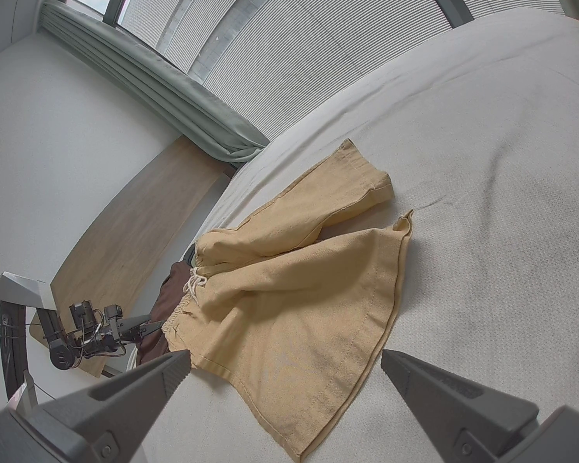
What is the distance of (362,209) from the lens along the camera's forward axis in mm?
202

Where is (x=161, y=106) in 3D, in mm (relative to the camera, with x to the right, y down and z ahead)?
(-809, -824, 1056)

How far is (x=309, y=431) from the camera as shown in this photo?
0.109m

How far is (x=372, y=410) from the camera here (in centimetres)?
9.6

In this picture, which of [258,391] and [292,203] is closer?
[258,391]

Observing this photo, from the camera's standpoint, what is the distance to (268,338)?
0.689ft

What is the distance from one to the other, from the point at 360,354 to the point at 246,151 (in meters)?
1.345

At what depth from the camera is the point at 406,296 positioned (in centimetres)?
13.5

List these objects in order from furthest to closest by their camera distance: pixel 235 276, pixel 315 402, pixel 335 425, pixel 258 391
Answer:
pixel 235 276 → pixel 258 391 → pixel 315 402 → pixel 335 425

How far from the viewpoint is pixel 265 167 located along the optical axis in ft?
2.656

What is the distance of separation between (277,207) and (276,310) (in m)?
0.235

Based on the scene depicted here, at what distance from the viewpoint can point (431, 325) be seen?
10.8cm

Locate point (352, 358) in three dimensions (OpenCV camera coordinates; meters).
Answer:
(0.049, 0.096, 0.132)

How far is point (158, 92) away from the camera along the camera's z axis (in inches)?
39.13

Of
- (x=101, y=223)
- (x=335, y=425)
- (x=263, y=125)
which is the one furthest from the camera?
(x=263, y=125)

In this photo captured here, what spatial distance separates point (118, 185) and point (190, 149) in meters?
0.527

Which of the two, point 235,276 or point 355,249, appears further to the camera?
point 235,276

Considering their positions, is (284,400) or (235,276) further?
(235,276)

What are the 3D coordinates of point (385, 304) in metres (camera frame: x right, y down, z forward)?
(0.073, 0.053, 0.137)

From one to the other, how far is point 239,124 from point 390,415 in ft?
4.649

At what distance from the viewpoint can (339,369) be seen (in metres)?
0.133

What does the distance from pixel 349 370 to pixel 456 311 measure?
3.43 inches

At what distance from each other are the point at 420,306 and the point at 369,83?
0.802 metres
